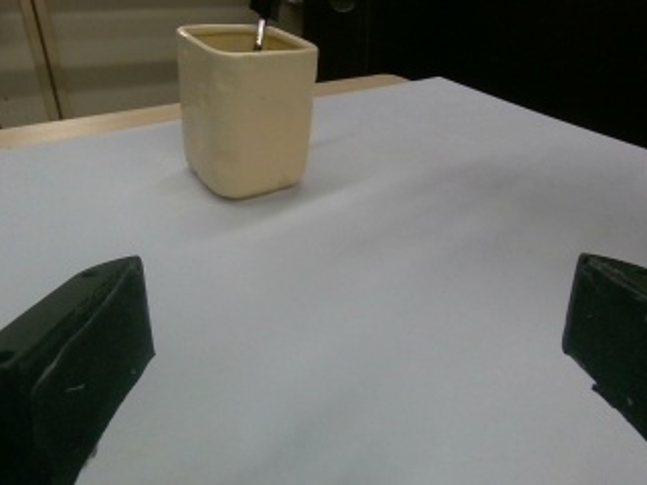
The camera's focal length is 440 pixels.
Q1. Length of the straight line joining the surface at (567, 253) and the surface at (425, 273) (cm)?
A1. 12.2 cm

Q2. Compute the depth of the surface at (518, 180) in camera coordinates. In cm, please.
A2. 42.5 cm

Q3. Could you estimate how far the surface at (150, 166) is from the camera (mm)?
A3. 363 mm

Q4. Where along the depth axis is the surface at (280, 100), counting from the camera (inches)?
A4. 11.8 in

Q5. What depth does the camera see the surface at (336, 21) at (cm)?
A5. 143.8 cm

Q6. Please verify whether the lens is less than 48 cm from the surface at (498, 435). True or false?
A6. true

